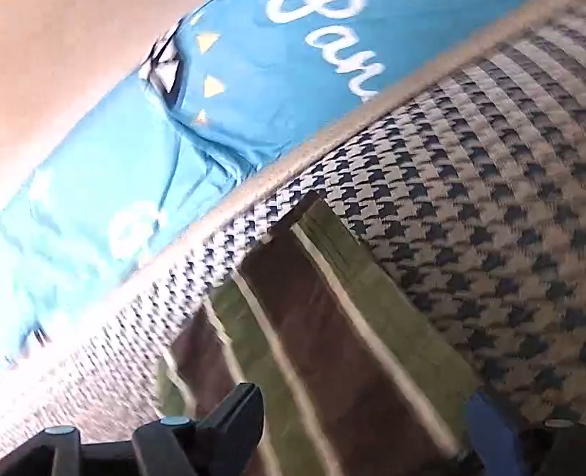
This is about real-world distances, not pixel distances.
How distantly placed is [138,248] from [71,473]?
0.51m

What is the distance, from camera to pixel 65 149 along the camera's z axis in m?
0.55

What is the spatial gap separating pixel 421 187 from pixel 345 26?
0.20m

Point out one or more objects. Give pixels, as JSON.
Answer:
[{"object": "cloth", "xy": [317, 383]}]

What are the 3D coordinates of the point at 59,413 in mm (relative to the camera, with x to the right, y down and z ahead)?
(-233, 165, 463)

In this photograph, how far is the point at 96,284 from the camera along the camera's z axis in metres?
0.58

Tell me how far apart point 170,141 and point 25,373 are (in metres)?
0.34

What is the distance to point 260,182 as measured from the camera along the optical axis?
49.7 centimetres

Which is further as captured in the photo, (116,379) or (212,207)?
(212,207)

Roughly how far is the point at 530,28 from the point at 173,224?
396 mm

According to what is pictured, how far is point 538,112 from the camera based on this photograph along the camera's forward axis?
0.32 metres

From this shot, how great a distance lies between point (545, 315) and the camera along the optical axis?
8.97 inches

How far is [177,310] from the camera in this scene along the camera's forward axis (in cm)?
44.0

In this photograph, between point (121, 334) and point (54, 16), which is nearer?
point (121, 334)

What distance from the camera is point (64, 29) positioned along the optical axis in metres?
1.11

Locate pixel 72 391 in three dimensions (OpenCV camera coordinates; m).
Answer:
(-0.221, 0.146, 0.476)

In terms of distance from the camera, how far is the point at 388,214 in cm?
34.8

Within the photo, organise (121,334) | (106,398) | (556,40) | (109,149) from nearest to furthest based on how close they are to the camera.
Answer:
(556,40), (106,398), (121,334), (109,149)
